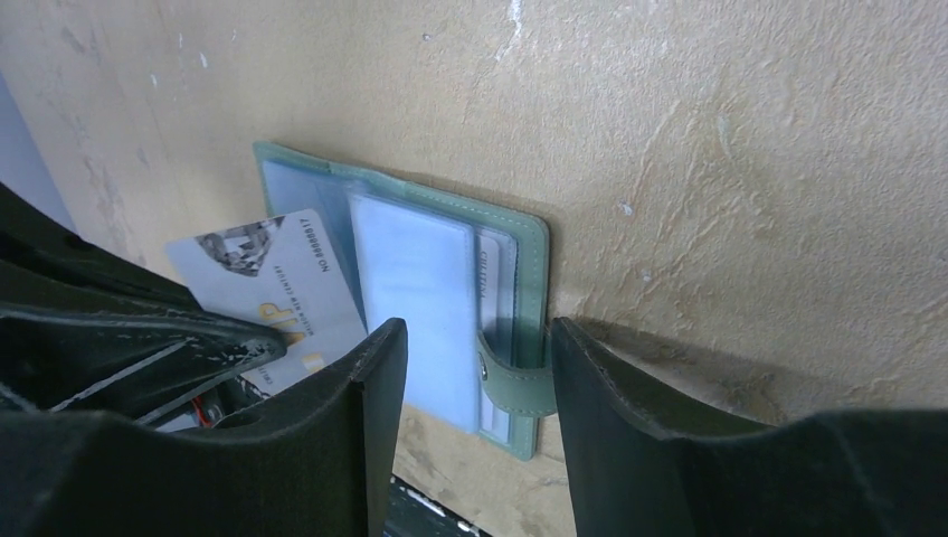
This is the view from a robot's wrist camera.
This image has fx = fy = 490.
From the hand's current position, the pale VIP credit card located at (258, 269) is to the left.
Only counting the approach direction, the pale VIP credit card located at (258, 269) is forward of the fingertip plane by 34mm.
